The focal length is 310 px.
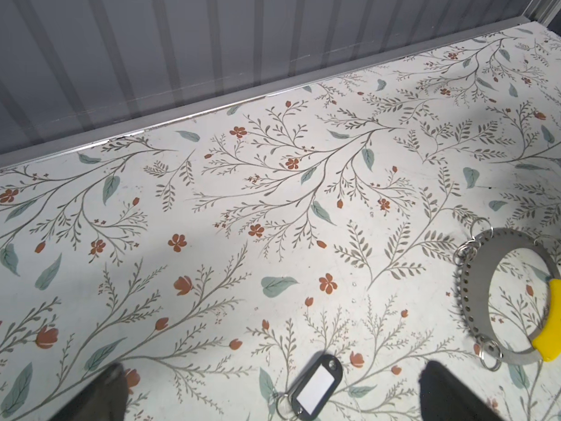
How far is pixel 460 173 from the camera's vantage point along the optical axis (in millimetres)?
360

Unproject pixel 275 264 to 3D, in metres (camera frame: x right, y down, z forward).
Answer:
(-0.005, 0.047, 0.283)

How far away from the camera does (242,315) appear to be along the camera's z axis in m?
0.258

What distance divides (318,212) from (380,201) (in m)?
0.071

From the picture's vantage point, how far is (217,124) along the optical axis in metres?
0.366

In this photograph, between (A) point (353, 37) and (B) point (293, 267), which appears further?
(A) point (353, 37)

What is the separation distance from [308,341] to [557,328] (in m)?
0.217

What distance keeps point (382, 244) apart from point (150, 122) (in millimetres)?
304

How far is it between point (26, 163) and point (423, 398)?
40.9 cm

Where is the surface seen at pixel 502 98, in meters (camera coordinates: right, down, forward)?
(0.314, -0.149, 0.441)

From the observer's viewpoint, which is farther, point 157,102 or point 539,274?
point 157,102

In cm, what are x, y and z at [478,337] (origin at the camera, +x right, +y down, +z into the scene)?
(16.7, 10.0, 26.6)

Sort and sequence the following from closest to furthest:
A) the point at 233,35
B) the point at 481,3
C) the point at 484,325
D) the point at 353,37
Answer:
the point at 484,325 → the point at 233,35 → the point at 353,37 → the point at 481,3

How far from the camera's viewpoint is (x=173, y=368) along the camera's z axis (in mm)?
233

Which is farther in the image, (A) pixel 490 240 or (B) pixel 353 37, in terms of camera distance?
(B) pixel 353 37

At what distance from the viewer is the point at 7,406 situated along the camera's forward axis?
8.31 inches

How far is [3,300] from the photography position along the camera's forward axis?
245 mm

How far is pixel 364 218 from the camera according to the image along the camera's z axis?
0.317 m

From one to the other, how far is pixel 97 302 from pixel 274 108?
277mm

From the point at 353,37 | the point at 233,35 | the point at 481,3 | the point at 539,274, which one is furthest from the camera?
the point at 481,3

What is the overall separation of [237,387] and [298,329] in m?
0.062

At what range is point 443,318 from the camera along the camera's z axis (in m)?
0.273

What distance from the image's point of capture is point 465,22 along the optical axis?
55.5 cm
